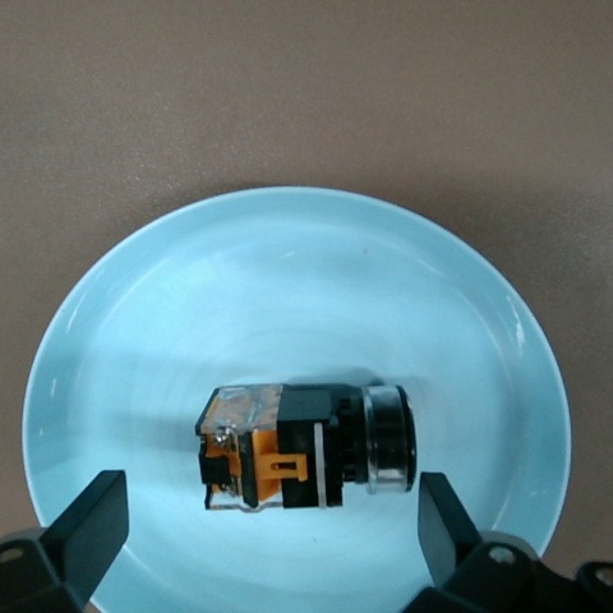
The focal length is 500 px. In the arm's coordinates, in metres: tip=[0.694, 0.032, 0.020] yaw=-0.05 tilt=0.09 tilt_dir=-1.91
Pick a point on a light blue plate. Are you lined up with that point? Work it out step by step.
Light blue plate: at (276, 284)
Spot straight below the gripper: (273, 499)
Gap right in the picture ~ 0.003 m
Gap up in the picture ~ 0.069 m
Picture right, in the arm's axes = (cos(yaw), sin(yaw)) = (cos(-0.05), sin(-0.05)) = (0.999, -0.050)
Picture up, in the arm's axes = (-sin(yaw), cos(yaw)) = (0.050, 0.999)
Move = gap right * picture right + gap up * picture up = 0.003 * (0.999, -0.050) + 0.069 * (0.050, 0.999) = (0.006, 0.069) m
Target = tip + move = (0.694, 0.032) + (0.006, 0.069) = (0.700, 0.101) m
Distance to move = sqrt(0.006**2 + 0.069**2) = 0.069 m
Lined up (within 0.02 m)? 0.069 >= 0.02, so no
